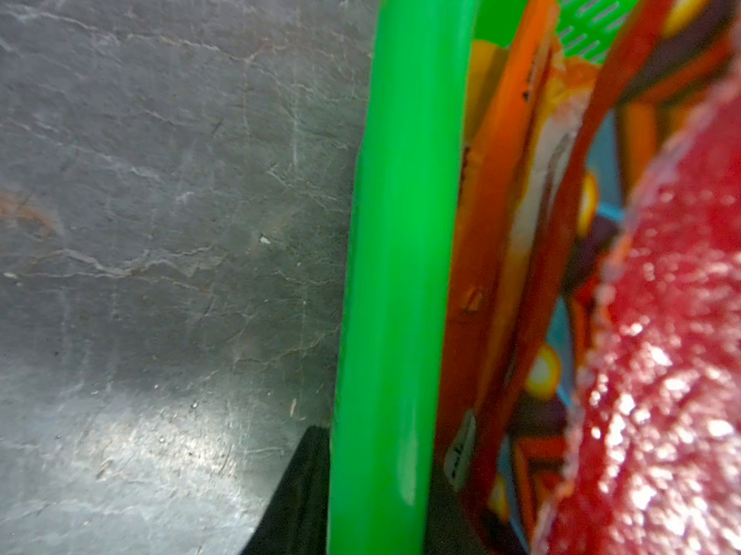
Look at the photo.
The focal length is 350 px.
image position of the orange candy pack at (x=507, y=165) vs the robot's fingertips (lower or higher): Higher.
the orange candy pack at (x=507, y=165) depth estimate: 10.5 cm.
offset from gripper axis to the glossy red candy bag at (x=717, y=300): 5.6 cm to the right, 5.7 cm up.
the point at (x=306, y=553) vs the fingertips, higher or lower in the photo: Lower.
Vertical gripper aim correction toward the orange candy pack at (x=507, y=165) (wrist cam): Up.
